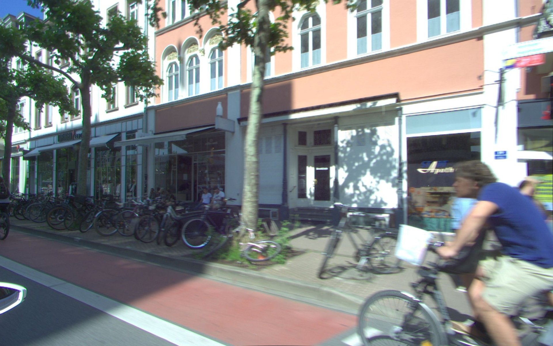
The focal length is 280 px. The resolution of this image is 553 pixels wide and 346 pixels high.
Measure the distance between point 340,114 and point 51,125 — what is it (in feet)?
78.4

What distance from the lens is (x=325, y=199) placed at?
44.3ft

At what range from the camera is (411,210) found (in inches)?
355

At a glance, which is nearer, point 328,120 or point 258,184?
point 258,184

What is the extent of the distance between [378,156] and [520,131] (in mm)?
3788

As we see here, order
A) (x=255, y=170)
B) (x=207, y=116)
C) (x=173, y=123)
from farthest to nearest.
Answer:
1. (x=173, y=123)
2. (x=207, y=116)
3. (x=255, y=170)

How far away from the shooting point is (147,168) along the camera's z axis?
621 inches

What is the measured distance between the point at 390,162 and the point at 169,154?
10972 millimetres

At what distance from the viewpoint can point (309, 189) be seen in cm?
1212

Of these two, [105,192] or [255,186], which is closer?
[255,186]

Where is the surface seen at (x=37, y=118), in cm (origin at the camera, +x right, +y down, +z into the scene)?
(-2060, -494, 2434)

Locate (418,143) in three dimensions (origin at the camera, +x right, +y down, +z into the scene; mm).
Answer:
(4727, -1116, 9444)

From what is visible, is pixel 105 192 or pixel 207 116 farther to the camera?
pixel 105 192

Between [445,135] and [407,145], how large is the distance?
1.12 metres

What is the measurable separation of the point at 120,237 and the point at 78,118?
16.7m

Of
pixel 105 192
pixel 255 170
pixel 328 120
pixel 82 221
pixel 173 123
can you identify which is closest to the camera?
pixel 255 170

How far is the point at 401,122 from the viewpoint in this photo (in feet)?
29.9

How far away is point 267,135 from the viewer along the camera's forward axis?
1209 centimetres

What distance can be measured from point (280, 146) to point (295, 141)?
655mm

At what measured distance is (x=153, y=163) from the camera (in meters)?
15.6

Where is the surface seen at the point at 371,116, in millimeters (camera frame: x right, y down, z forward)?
(3277, -2055, 9838)

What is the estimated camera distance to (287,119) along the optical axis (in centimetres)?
1097

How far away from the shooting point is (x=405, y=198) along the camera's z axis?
898cm
